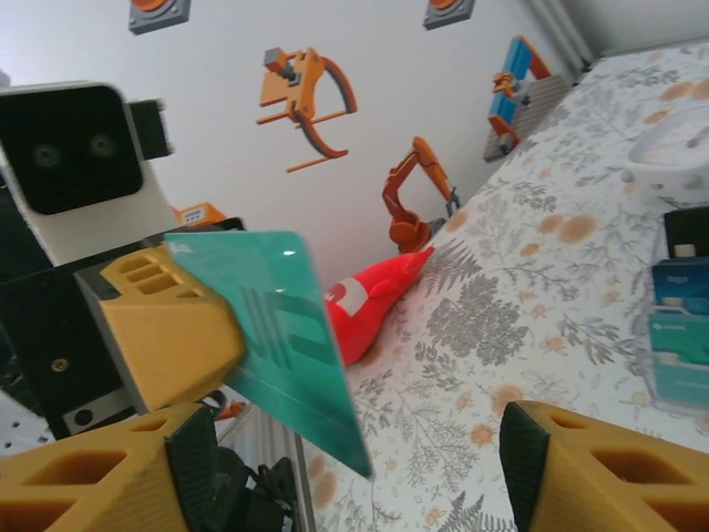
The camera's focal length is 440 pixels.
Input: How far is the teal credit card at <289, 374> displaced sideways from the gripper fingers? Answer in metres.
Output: 0.016 m to the left
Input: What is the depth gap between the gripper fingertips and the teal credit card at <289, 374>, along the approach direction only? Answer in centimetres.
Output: 1.2 cm
